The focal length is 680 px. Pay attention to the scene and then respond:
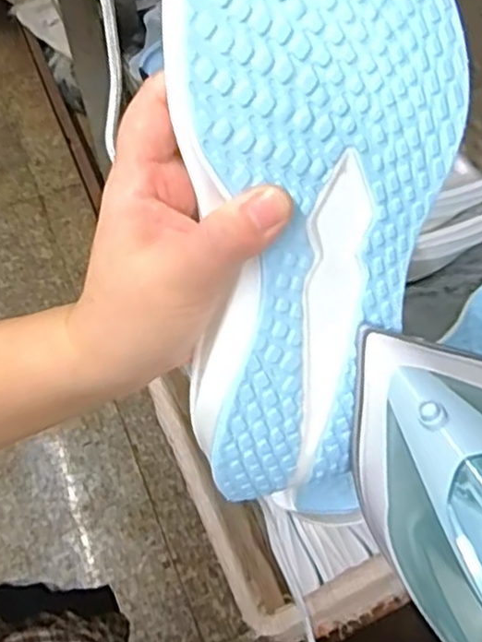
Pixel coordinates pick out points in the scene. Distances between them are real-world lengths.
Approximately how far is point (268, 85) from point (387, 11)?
0.05m

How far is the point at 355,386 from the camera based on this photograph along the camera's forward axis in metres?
0.29

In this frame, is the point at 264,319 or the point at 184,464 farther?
the point at 184,464

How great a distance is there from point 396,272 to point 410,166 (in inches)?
1.69

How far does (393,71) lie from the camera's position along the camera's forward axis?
232 millimetres

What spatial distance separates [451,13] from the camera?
0.24 meters

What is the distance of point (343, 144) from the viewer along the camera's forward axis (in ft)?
0.78

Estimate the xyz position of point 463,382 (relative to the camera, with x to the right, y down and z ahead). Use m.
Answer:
(0.085, 0.023, 0.267)

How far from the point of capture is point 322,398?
285 mm

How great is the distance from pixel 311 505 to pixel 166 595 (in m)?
0.99

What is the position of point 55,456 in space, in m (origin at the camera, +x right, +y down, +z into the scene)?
(-0.389, 0.279, 1.445)

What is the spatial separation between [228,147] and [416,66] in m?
0.08

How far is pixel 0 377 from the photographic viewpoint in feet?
0.96

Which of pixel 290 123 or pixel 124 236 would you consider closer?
pixel 290 123

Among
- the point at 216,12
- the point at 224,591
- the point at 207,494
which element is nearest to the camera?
the point at 216,12

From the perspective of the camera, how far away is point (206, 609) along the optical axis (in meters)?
1.28

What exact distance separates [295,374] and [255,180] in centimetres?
8.3

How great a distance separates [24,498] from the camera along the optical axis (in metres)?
1.39

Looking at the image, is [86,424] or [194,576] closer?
[194,576]

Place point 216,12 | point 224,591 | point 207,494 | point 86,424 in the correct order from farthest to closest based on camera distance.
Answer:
point 86,424 > point 224,591 > point 207,494 > point 216,12

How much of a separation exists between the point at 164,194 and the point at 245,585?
68.5 centimetres

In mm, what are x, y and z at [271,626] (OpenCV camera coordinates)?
(34, 341, 807)

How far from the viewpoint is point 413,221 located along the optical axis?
0.26 meters
